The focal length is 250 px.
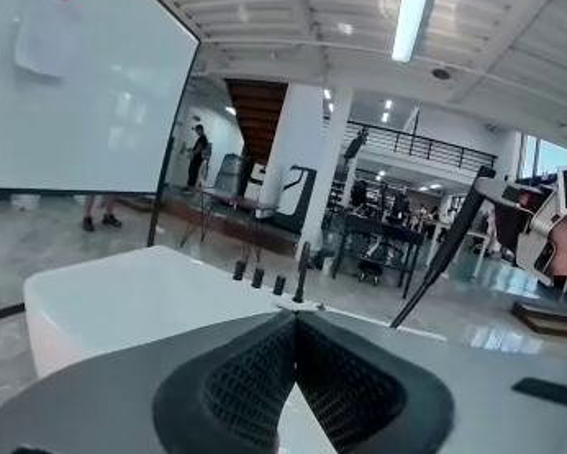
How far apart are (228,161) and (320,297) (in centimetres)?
357.1

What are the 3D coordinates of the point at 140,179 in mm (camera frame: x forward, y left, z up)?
(1136, 721, 222)

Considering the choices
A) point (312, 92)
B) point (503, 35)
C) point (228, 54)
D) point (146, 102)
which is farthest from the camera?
point (312, 92)

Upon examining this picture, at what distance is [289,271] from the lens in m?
3.16

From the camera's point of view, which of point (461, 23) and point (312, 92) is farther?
point (312, 92)

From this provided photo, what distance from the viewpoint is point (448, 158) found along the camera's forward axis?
16.185 ft

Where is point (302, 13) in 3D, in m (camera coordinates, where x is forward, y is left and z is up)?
(1.922, -0.174, 2.103)

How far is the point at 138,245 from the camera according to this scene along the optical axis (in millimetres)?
2676

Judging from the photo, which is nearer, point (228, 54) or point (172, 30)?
point (172, 30)

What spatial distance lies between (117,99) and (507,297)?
4798 millimetres

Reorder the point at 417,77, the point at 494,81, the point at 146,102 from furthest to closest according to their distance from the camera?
the point at 417,77 → the point at 494,81 → the point at 146,102

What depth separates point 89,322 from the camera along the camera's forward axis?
63.6 centimetres

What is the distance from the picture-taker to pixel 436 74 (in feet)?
6.58

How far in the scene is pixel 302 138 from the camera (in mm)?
4515

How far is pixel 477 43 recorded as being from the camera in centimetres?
167.9

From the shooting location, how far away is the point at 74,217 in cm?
276.9

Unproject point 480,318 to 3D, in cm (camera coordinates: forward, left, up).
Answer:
(263.2, -249.1, -125.9)

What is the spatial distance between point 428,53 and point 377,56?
66.8 centimetres

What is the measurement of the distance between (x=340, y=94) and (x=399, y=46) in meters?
1.50

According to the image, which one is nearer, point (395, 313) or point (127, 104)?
point (127, 104)

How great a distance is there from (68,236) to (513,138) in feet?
26.88

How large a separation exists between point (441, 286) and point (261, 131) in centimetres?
445.6

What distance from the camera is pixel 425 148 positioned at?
200.30 inches
